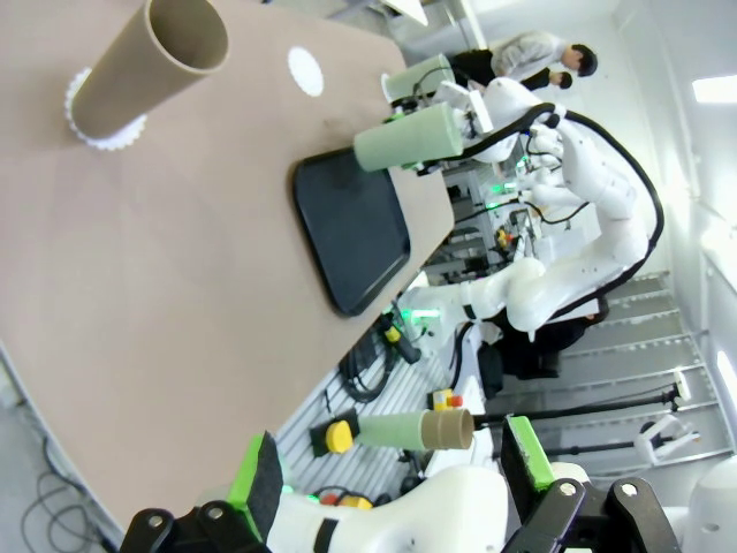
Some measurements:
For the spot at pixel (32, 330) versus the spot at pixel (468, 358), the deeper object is the spot at pixel (468, 358).
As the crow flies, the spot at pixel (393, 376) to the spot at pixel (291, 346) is 582 millimeters.
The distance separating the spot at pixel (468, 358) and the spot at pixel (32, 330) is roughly 1404 millimeters.
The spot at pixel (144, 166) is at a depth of 382 millimeters.
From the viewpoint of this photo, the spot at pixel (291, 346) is 549 millimeters away.
